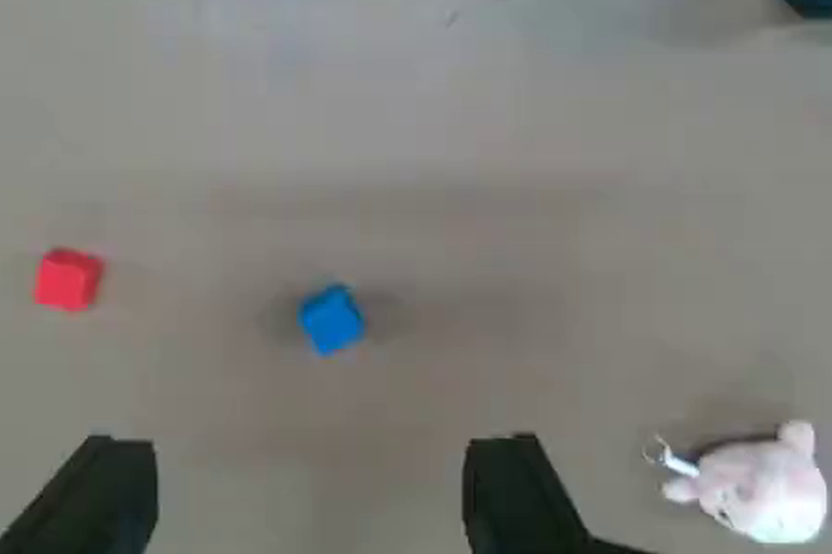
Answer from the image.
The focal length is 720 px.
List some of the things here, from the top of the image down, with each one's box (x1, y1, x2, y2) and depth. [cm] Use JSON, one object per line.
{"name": "red cube", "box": [35, 248, 104, 312], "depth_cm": 51.9}
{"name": "blue cube", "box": [298, 285, 366, 356], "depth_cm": 53.3}
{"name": "pink plush keychain", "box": [644, 422, 828, 545], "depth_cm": 55.3}

